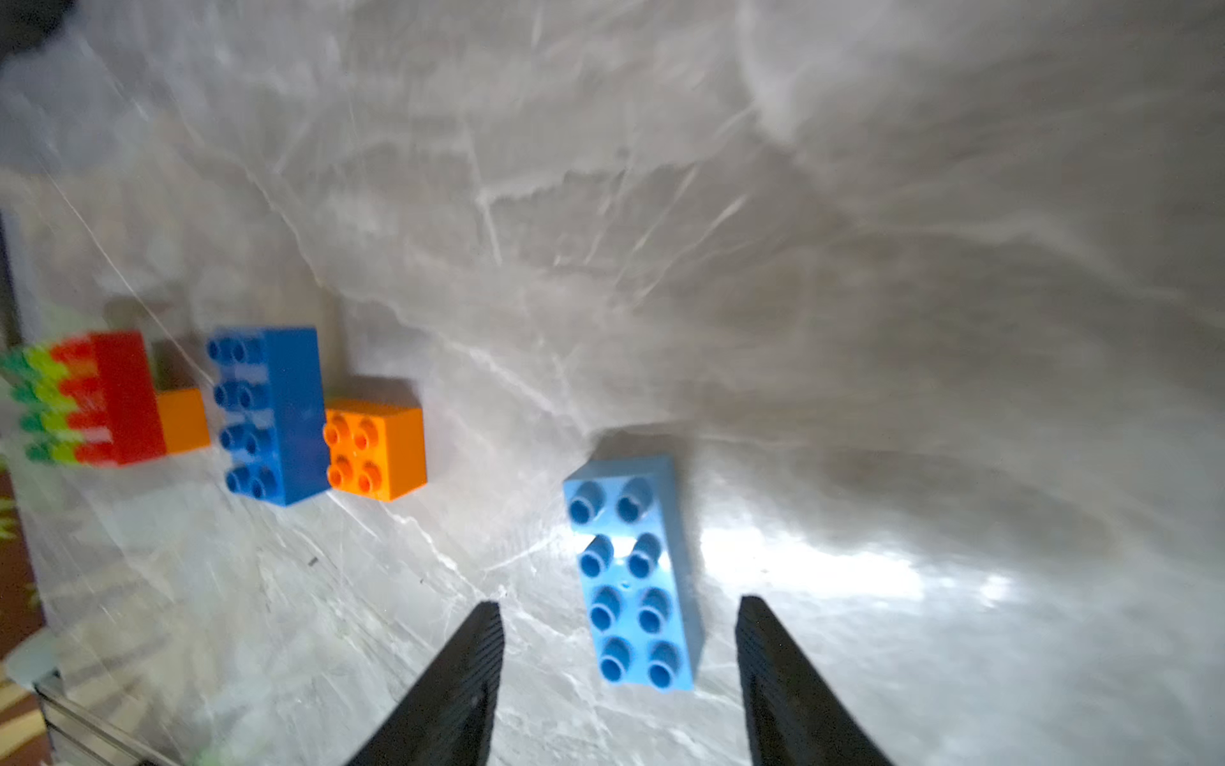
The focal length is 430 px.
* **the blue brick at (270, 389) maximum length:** 63 mm.
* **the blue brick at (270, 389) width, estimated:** 39 mm.
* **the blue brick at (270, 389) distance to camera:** 157 mm.
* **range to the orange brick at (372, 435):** 165 mm.
